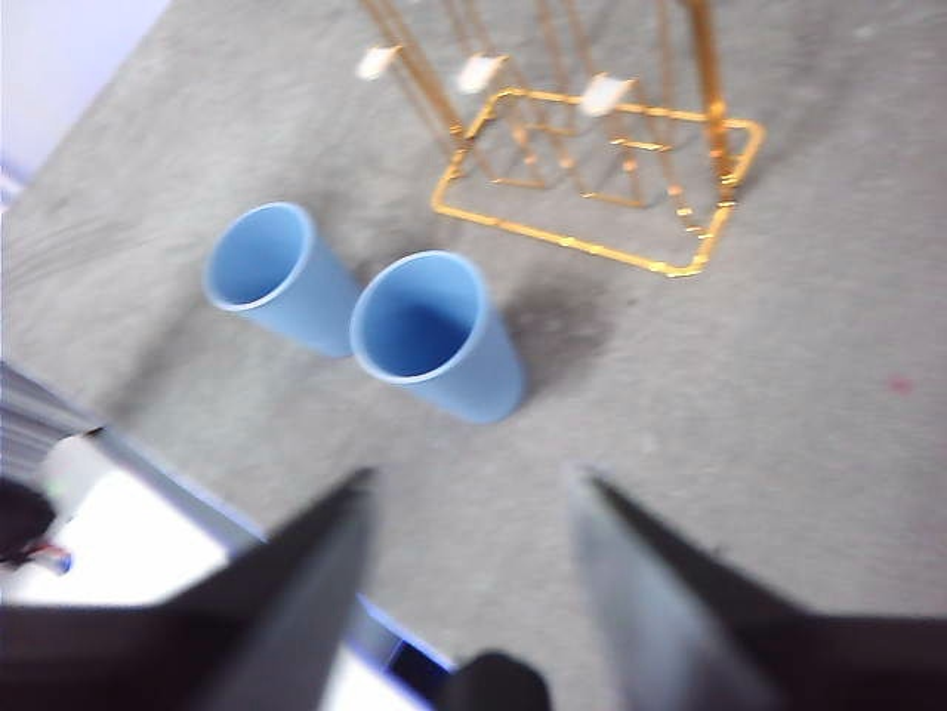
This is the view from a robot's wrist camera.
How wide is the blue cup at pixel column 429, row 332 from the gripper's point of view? About 3.1 inches
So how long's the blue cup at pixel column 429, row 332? About 4.3 inches
